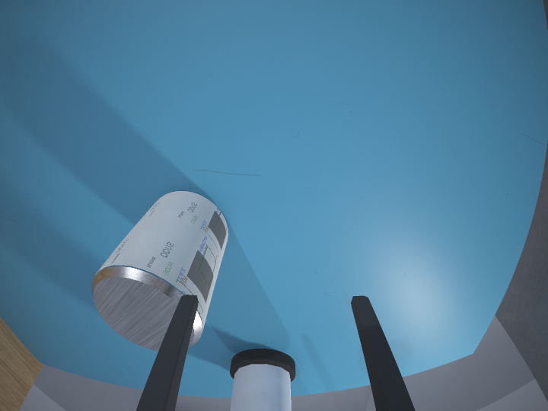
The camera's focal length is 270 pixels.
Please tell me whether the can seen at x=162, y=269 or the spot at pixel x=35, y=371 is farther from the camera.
the spot at pixel x=35, y=371
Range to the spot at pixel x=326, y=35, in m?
0.165 m
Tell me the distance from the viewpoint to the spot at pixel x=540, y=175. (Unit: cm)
20.4 cm
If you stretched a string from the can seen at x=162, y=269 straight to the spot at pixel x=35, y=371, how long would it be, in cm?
73.5 cm
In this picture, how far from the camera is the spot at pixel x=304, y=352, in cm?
31.6 cm
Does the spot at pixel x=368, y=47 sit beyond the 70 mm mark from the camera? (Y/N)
Y
